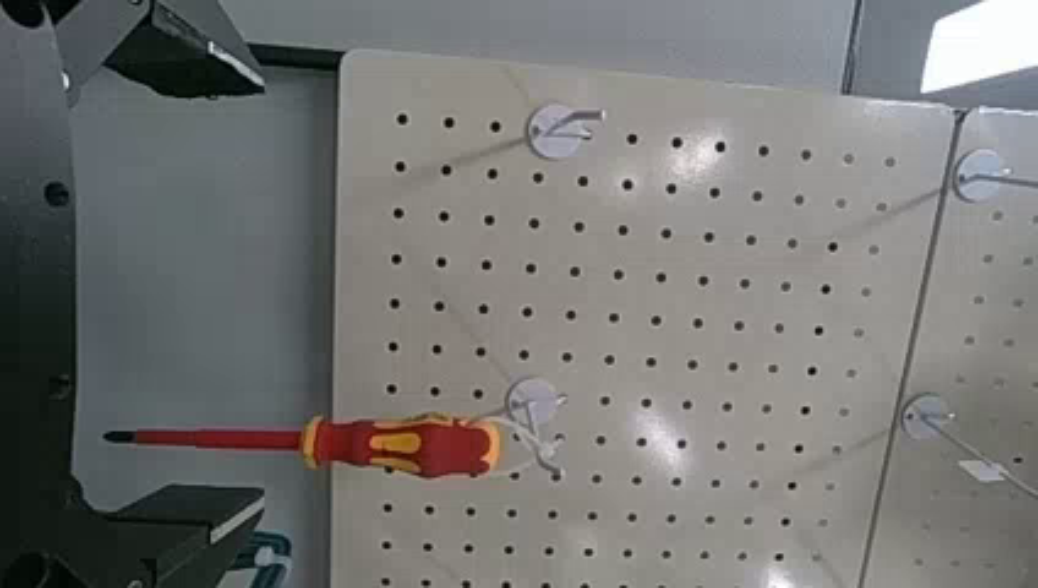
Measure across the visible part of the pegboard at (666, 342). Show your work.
Actual span ≈ 39.3 cm
Edge pixels: (335, 316), (901, 362)
Apparent span = √((901 − 335)² + (362 − 316)²) = 568 px
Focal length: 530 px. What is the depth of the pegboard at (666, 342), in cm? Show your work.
Depth = focal length × actual span / apparent span = 530 × 39.3 / 568 = 36.7 cm
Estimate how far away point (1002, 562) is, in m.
0.41
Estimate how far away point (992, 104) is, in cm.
36.6
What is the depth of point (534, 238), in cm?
34.4
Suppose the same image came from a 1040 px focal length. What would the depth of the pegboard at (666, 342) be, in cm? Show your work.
Depth = focal length × actual span / apparent span = 1040 × 39.3 / 568 = 72.0 cm
